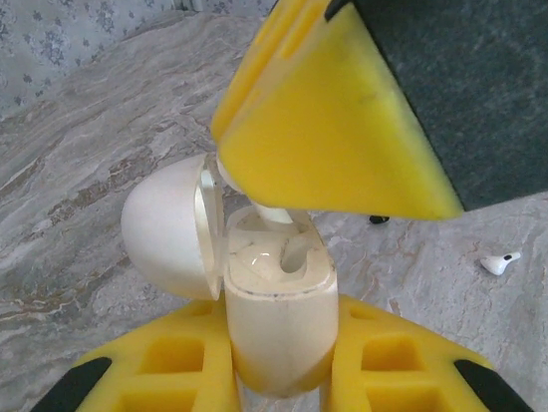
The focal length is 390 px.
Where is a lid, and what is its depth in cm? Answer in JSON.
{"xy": [172, 219], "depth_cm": 6.1}
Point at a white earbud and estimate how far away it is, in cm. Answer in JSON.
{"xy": [495, 264], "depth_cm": 28.1}
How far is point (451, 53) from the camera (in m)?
0.046
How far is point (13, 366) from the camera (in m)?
0.262
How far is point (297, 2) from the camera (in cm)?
7.9
